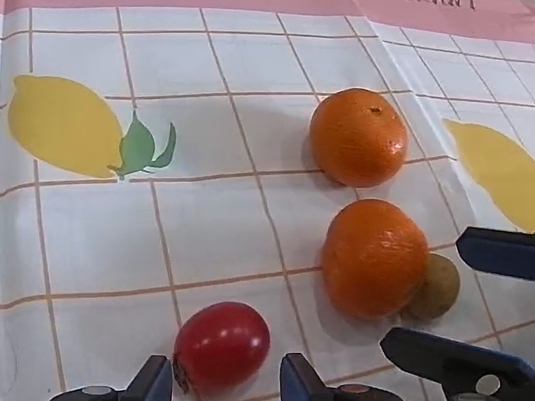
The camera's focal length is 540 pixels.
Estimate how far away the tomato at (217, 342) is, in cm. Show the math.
Real size ≈ 3.0 cm
Endpoints: (201, 310), (239, 386)
Size in the image = √((239 − 201)² + (386 − 310)²) = 85 px
Distance = focal length × real size / size in the image = 540 × 3.0 / 85 = 19.1 cm
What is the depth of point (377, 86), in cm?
29.5
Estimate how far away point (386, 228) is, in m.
0.20
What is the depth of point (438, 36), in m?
0.35
